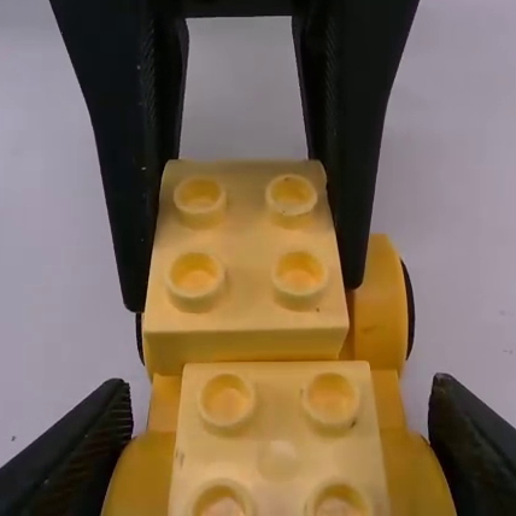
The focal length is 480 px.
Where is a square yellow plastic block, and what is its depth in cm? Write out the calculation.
Pixel: (280, 438)
Endpoints: (176, 438), (380, 438)
Span in the image = 380 - 176 = 204 px
Real span ≈ 3.0 cm
Distance from the camera = focal length * real span / span in the image = 480 * 3.0 / 204 = 7.1 cm
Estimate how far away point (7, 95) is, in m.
0.19
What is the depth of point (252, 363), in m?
0.08
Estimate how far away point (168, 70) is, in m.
0.10
